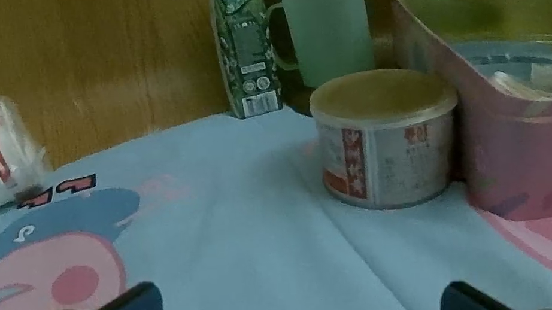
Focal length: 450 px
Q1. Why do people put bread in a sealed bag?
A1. A sealed bag helps keep bread from drying out.

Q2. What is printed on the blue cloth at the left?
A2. A pink and blue cartoon character.

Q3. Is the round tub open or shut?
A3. The round tub is shut with a lid.

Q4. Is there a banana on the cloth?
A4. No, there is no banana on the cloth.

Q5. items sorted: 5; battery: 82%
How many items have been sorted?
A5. 5 items have been sorted.

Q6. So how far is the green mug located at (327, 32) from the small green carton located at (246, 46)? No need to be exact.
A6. 75 millimetres

